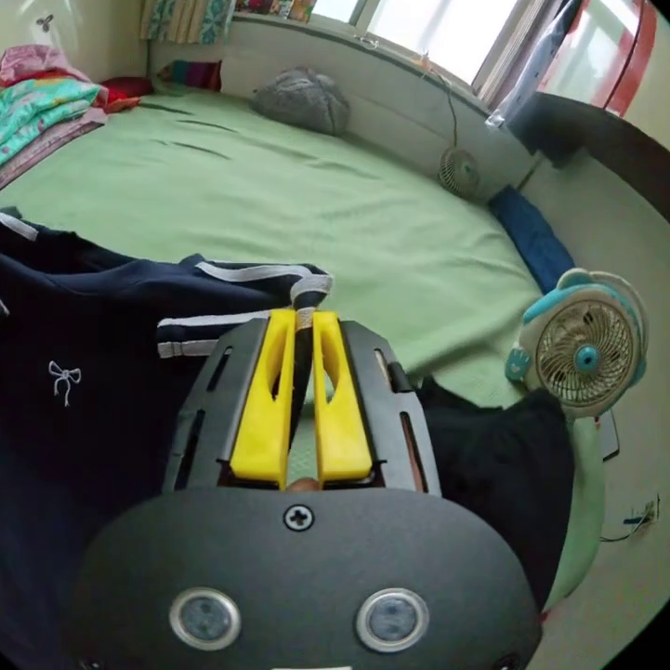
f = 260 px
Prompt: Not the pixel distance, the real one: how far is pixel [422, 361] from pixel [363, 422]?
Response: ~28.9 cm

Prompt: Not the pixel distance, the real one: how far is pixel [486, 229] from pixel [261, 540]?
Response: ~110.3 cm

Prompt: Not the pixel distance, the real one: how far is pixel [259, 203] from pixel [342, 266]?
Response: ~20.2 cm

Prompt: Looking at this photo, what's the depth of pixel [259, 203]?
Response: ~43.1 cm

